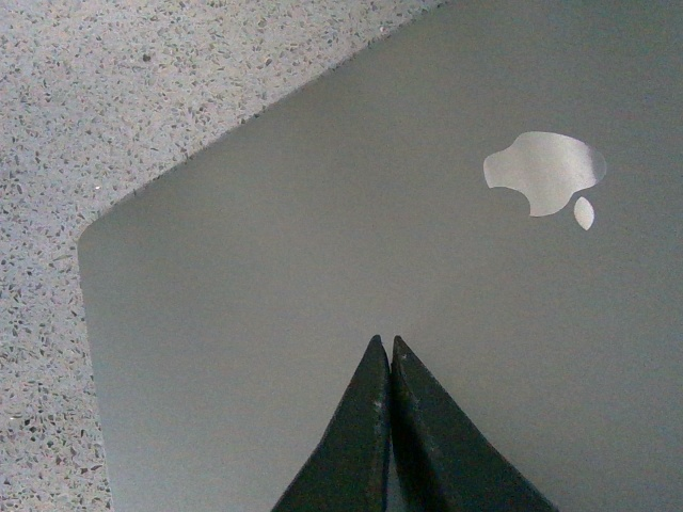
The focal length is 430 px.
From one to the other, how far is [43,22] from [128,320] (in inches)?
6.05

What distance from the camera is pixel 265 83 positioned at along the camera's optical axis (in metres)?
0.200

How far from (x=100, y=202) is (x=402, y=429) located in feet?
0.573

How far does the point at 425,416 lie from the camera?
7.2cm

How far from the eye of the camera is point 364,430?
0.068 metres

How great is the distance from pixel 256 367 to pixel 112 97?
0.145 m

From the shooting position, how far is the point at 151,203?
0.620 feet

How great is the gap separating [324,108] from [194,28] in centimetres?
7.7

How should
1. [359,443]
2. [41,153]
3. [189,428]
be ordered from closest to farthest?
[359,443]
[189,428]
[41,153]

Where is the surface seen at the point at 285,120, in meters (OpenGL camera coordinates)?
(-0.025, 0.065, -0.195)

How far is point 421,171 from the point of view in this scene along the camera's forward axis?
181 millimetres

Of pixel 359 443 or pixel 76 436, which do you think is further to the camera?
pixel 76 436

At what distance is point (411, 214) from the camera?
17.4cm

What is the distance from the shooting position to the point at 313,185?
0.610 ft

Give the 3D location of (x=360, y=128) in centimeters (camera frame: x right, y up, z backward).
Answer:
(0.9, 6.0, -19.1)

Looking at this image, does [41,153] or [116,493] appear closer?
[116,493]

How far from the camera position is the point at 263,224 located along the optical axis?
18.3 centimetres

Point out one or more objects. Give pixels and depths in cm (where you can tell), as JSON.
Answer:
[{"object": "lid", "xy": [321, 268], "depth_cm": 17.2}, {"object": "logo", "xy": [544, 172]}]
